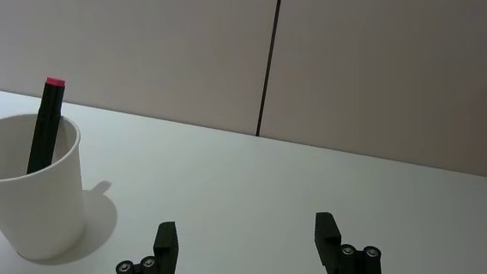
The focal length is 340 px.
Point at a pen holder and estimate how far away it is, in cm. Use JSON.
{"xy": [37, 207], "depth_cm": 26.4}
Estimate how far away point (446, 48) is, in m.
0.380
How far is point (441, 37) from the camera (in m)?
0.373
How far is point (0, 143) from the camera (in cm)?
28.7
